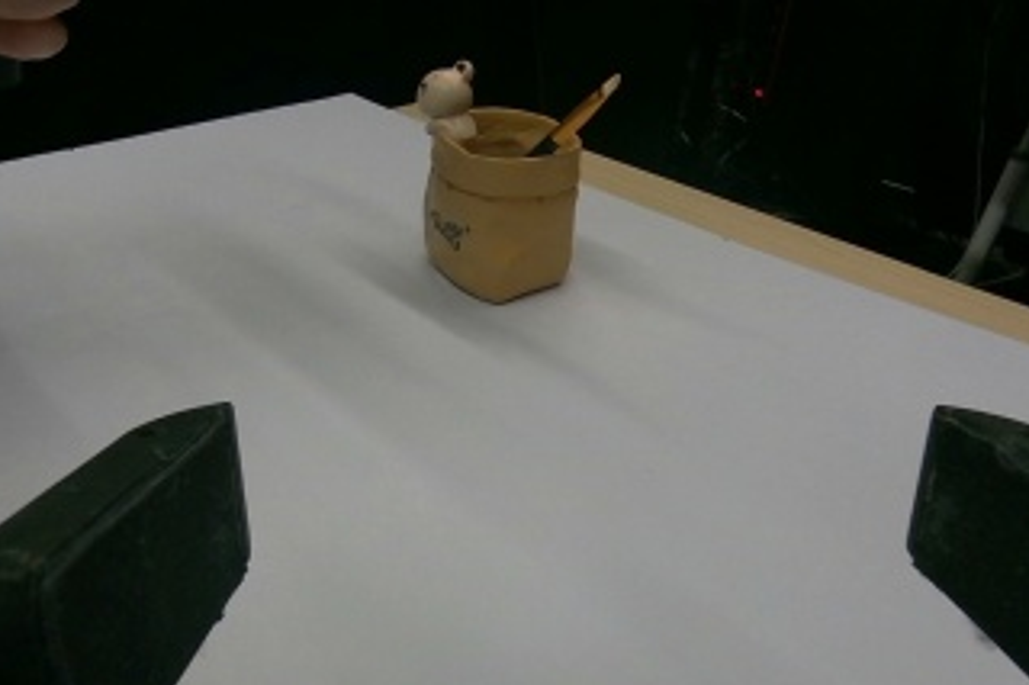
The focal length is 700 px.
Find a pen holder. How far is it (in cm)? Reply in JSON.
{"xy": [500, 197], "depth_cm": 32.1}
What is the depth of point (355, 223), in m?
0.427
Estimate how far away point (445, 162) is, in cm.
33.1
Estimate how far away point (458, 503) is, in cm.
24.8
